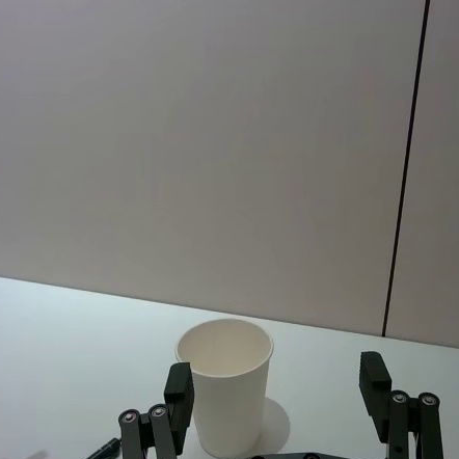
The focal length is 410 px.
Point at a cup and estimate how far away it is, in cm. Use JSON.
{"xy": [226, 386], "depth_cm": 34.0}
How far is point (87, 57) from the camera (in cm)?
52.8
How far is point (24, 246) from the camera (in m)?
0.689
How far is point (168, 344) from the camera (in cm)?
56.8
